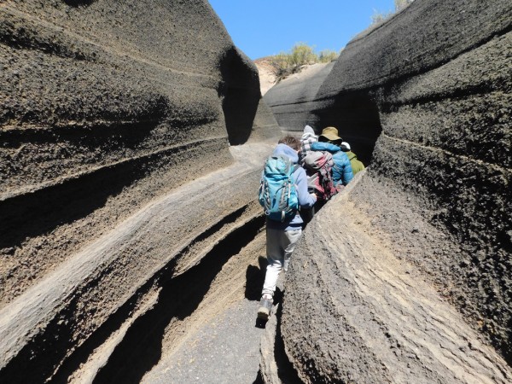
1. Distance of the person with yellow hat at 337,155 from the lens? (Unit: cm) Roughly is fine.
About 401 cm
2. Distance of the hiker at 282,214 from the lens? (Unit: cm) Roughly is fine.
About 353 cm
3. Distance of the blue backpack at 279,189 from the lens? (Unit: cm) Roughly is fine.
About 344 cm
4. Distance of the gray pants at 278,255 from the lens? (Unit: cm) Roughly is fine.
About 393 cm
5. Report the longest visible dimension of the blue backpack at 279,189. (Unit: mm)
About 546 mm
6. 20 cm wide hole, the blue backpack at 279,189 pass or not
No
